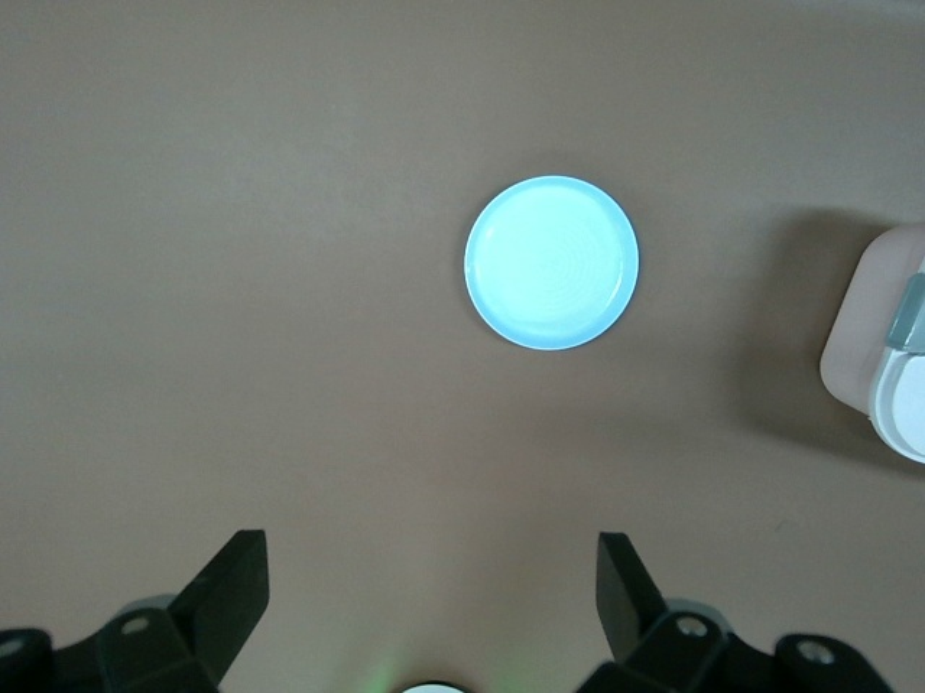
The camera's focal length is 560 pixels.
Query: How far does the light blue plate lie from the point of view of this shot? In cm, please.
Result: 61.0 centimeters
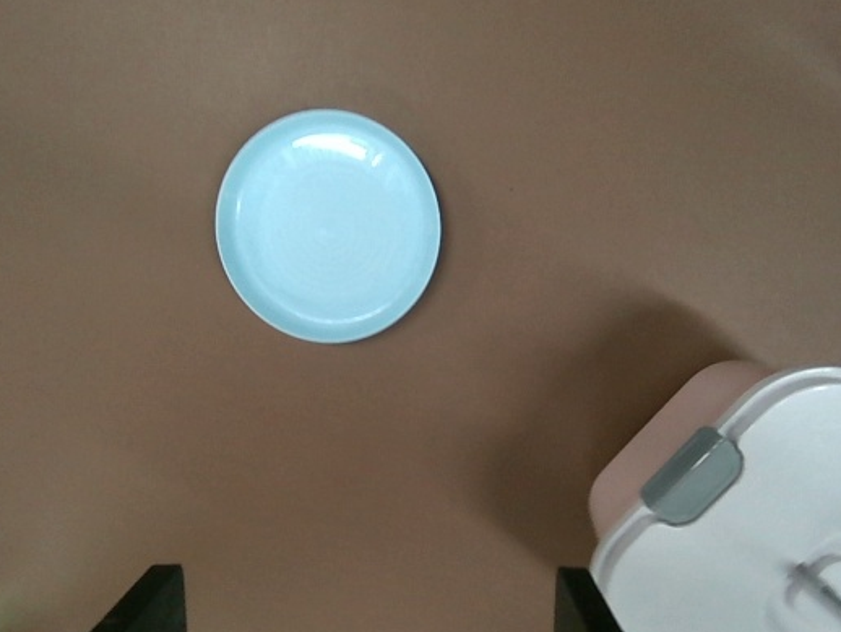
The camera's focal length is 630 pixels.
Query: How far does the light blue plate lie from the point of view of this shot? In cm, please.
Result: 51.8 centimeters
